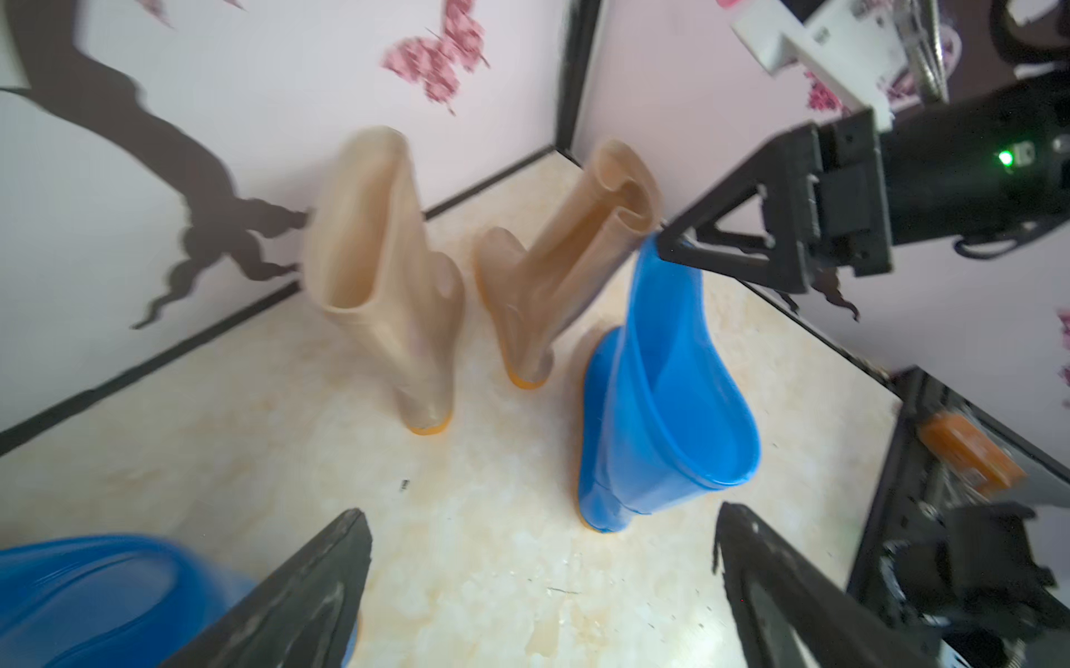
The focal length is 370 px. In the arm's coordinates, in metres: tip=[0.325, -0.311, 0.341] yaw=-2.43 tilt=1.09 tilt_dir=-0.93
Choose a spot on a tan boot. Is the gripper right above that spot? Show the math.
Tan boot: pixel (388, 288)
Spot straight below the gripper: (496, 584)
Error right in the picture ≈ -0.078 m
Error up in the picture ≈ 0.125 m
Picture right, in the arm's axes = (cos(yaw), sin(yaw)) = (cos(-2.43), sin(-2.43)) = (-0.757, -0.653)
Picture up, in the arm's axes = (-sin(yaw), cos(yaw)) = (0.653, -0.757)
Move = error right × picture right + error up × picture up = -0.078 × (-0.757, -0.653) + 0.125 × (0.653, -0.757) = (0.141, -0.044) m
Goal = tip + move = (0.325, -0.311) + (0.141, -0.044) = (0.466, -0.355) m
Distance to move = √(0.141² + (-0.044)²) = 0.148 m
Lined up (within 0.02 m)? 0.148 ≥ 0.02, so no
